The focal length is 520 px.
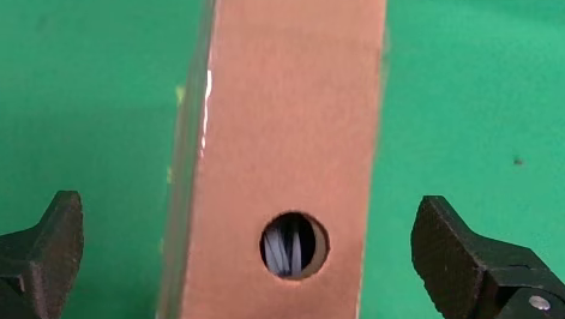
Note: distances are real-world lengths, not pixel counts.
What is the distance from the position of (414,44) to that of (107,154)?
249mm

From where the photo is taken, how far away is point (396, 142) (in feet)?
1.35

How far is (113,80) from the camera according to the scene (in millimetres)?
380

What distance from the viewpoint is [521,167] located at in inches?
16.75

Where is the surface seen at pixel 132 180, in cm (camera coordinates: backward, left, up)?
(-37.4, 11.0, -1.5)

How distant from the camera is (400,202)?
407mm

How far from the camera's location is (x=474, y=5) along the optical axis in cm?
43.3

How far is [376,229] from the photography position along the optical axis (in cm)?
40.2

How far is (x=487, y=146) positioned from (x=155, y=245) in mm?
263

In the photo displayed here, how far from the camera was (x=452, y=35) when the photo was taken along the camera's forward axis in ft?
1.40

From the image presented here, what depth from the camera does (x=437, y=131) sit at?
418 mm

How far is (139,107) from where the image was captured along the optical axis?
381mm

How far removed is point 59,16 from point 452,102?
12.10 inches

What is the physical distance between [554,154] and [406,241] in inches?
5.39

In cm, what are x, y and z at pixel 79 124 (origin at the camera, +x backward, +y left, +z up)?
(-37.3, 15.0, 2.6)

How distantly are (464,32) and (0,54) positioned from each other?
1.167 feet

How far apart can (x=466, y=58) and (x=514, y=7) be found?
0.06m

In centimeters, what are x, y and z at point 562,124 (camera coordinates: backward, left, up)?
(-43.5, -21.5, 2.7)
